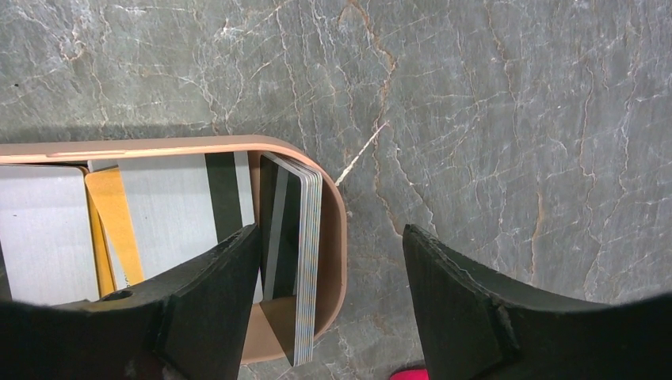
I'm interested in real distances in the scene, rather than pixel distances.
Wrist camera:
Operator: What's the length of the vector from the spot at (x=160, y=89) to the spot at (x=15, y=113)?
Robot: 2.4 inches
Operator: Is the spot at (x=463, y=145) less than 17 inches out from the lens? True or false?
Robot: True
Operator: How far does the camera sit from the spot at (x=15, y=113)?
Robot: 5.9 inches
